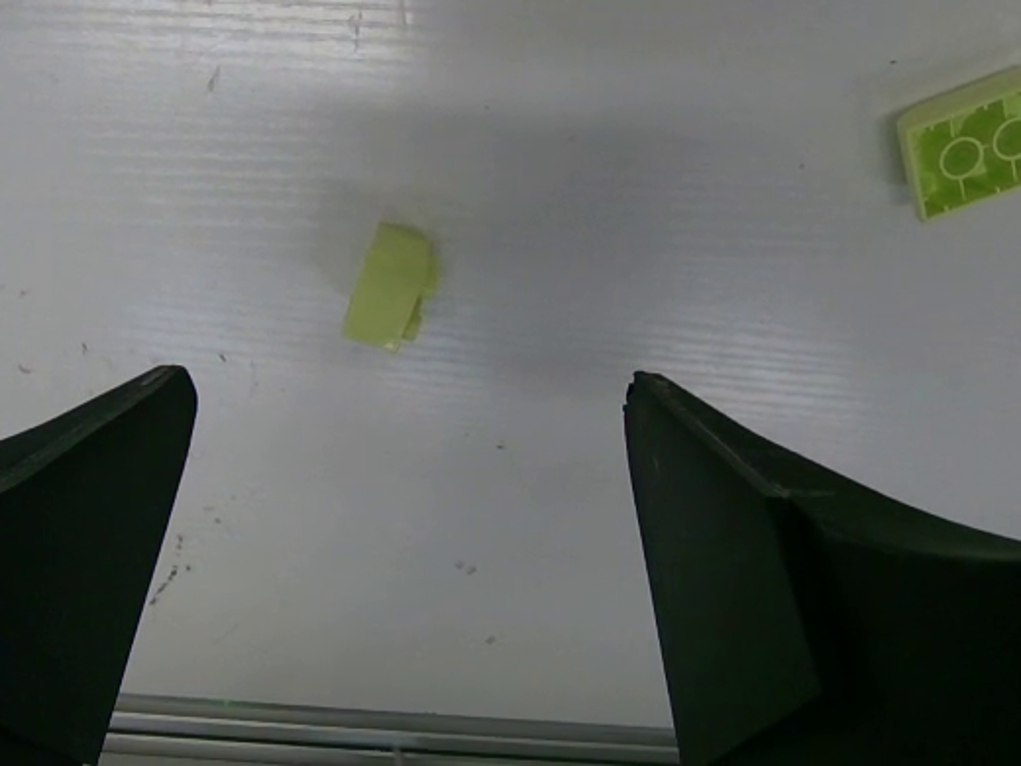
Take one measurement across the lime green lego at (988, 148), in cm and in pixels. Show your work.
Actual size ≈ 3.4 cm
Opposite edges: (967, 87), (1004, 191)
Size in the image = sqrt((1004 - 967)^2 + (191 - 87)^2) = 110 px
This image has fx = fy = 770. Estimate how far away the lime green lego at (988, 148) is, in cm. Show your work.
Distance from the camera = focal length * actual size / size in the image = 770 * 3.4 / 110 = 23.8 cm
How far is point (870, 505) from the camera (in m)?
0.08
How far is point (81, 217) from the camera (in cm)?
26.7
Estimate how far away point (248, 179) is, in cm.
26.2
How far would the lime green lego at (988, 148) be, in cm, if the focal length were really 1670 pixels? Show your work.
Distance from the camera = focal length * actual size / size in the image = 1670 * 3.4 / 110 = 51.6 cm
